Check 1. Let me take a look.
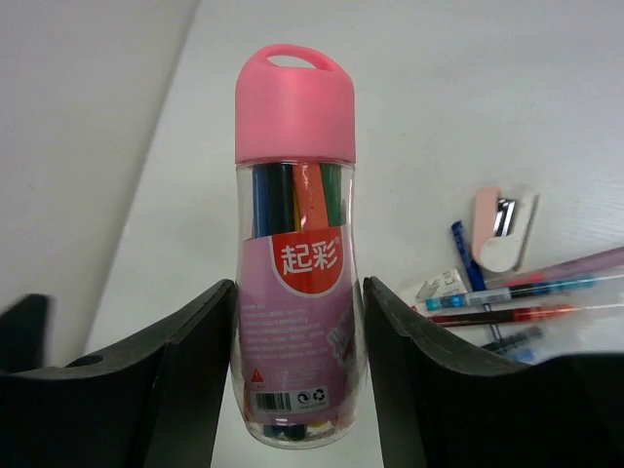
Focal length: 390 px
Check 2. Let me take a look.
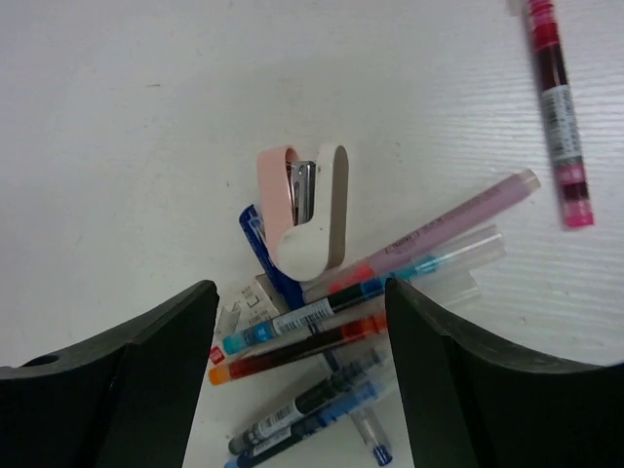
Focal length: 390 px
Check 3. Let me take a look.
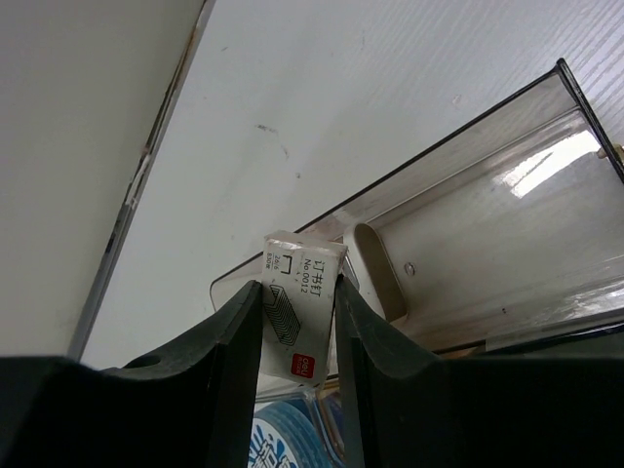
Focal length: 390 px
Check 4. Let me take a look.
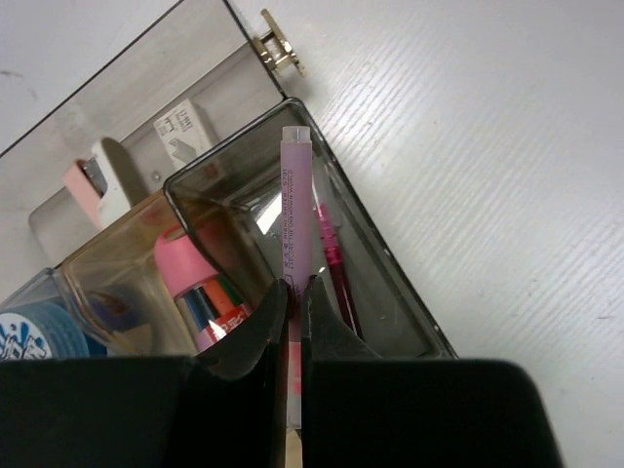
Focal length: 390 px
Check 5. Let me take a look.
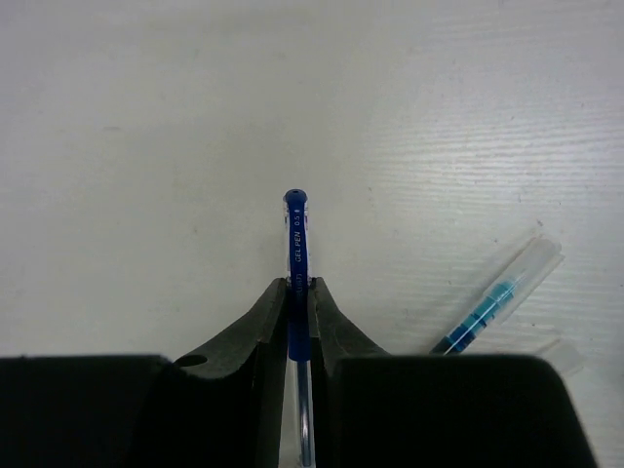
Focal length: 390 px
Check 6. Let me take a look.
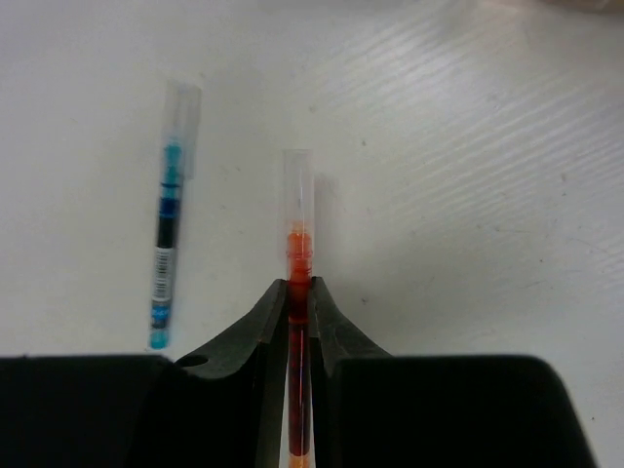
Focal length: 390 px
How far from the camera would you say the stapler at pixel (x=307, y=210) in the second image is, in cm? 17.7 cm
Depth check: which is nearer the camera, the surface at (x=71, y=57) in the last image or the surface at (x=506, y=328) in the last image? the surface at (x=506, y=328) in the last image
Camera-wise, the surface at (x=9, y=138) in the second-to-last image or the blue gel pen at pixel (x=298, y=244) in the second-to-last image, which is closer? the blue gel pen at pixel (x=298, y=244) in the second-to-last image
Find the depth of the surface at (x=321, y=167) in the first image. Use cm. 11.4 cm
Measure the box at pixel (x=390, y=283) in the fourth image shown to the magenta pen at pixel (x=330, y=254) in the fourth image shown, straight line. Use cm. 4.0 cm
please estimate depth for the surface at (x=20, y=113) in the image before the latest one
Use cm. 24.1 cm
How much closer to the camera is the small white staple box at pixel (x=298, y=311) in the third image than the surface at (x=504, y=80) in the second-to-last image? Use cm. 5.1 cm
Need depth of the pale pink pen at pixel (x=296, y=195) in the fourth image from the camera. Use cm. 13.3 cm
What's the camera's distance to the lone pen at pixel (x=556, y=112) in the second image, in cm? 16.0 cm
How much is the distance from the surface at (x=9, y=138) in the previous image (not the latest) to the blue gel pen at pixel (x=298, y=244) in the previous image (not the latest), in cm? 22.2 cm
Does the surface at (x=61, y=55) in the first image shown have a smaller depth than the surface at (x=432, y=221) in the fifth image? no
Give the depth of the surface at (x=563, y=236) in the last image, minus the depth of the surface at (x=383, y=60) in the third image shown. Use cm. -7.5 cm
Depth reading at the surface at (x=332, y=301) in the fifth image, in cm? 11.5 cm
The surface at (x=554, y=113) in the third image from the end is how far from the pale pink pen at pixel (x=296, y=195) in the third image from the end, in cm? 16.7 cm
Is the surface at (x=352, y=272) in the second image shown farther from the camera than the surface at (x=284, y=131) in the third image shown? no
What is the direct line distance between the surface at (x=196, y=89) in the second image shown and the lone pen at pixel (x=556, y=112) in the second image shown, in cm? 18.4 cm
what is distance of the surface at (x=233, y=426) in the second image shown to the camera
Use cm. 21.9 cm
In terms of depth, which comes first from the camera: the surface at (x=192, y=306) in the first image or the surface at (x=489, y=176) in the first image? the surface at (x=192, y=306) in the first image
